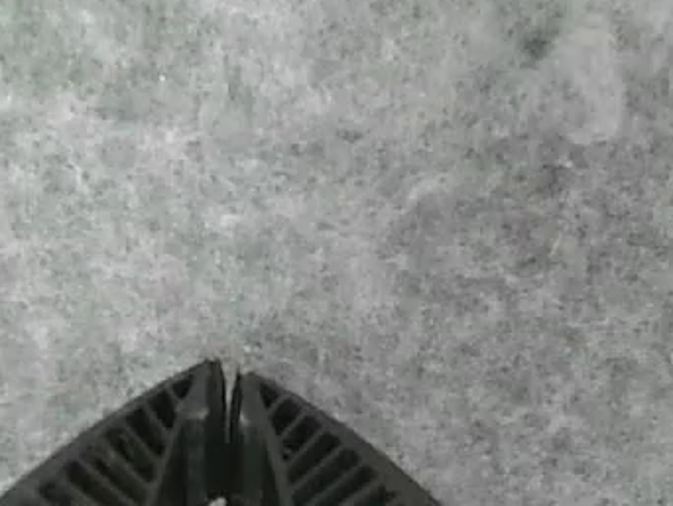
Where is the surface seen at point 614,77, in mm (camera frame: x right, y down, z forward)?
(47, -30, 153)

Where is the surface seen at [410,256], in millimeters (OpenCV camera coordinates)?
(12, 1, 142)

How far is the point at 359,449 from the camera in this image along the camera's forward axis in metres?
0.107

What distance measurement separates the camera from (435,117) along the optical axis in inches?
5.71

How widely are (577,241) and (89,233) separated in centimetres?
7.9

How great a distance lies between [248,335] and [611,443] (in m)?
0.062

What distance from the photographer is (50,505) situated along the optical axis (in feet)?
0.309

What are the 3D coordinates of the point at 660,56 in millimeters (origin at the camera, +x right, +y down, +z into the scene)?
(55, -34, 155)

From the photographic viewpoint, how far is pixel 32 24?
131 mm

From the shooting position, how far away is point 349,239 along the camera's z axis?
0.140 metres

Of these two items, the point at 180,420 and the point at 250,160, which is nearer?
the point at 180,420

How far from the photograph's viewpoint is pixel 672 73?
155mm

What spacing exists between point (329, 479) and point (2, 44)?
0.260 ft

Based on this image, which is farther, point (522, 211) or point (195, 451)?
point (522, 211)

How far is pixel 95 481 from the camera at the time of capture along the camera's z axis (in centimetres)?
9.9

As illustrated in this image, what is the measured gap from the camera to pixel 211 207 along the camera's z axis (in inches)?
5.34

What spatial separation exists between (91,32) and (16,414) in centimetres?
5.8

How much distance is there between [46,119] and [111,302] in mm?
29

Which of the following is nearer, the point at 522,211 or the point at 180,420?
the point at 180,420

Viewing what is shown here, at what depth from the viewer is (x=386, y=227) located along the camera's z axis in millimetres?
142

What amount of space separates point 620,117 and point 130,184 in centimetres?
8.2
